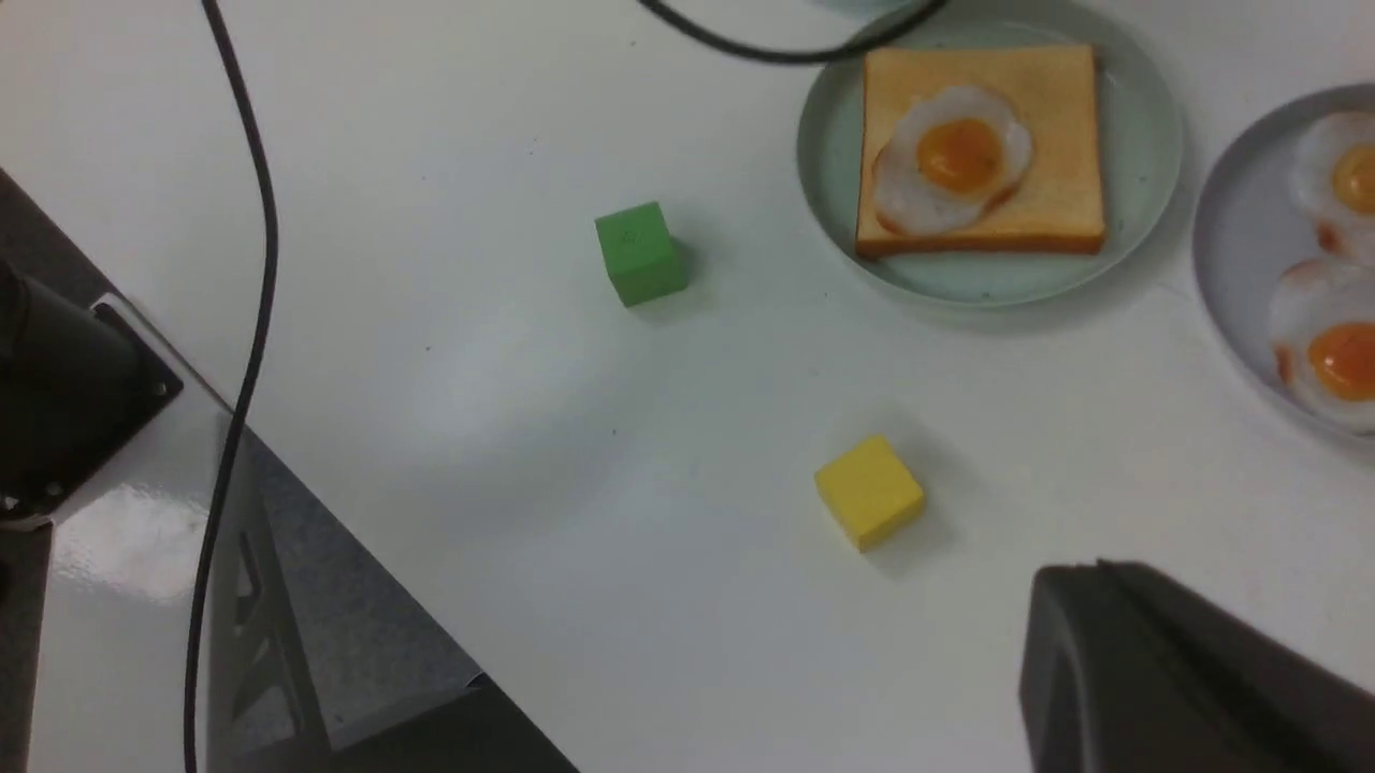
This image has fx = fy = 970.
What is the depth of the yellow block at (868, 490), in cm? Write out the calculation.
True size: about 4.1 cm
Endpoints: (843, 455), (897, 530)
Apparent size = sqrt((897 - 843)^2 + (530 - 455)^2) = 92 px
Distance = focal length * true size / apparent size = 970 * 4.1 / 92 = 43.2 cm
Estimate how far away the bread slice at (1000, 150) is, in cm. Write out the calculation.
True size: about 11.3 cm
Endpoints: (862, 153), (1098, 149)
Apparent size = sqrt((1098 - 862)^2 + (153 - 149)^2) = 236 px
Distance = focal length * true size / apparent size = 970 * 11.3 / 236 = 46.4 cm
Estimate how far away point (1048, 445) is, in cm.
45.2
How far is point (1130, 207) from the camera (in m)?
0.48
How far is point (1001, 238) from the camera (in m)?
0.47
